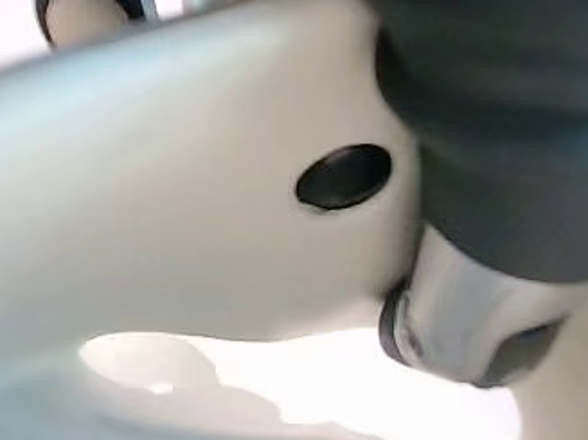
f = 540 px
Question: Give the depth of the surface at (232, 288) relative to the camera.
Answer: 8.5 cm

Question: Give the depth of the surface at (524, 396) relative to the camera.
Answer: 12.0 cm

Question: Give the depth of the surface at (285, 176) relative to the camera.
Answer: 7.0 cm

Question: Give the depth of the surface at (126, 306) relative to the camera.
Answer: 9.0 cm

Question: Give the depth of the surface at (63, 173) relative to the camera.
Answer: 7.1 cm

